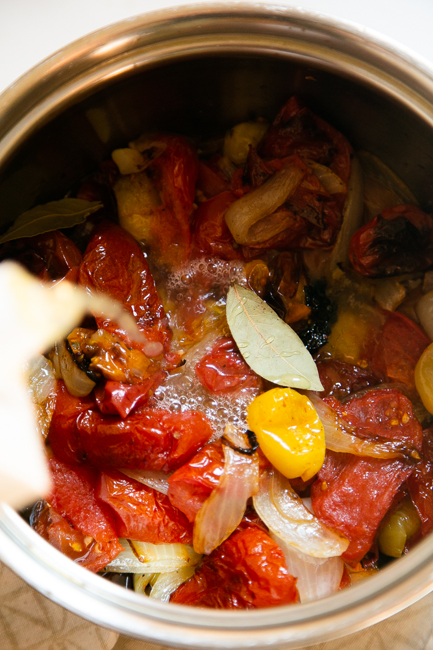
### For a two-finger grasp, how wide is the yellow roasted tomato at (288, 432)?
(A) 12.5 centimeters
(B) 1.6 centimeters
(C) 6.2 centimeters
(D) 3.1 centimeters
D

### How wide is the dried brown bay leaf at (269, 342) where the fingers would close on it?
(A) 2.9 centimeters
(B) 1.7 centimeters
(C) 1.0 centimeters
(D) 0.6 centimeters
A

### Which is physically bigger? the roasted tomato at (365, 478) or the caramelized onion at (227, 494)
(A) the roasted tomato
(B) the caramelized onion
A

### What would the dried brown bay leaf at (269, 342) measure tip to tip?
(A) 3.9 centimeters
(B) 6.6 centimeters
B

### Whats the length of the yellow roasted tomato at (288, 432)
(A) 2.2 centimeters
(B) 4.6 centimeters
B

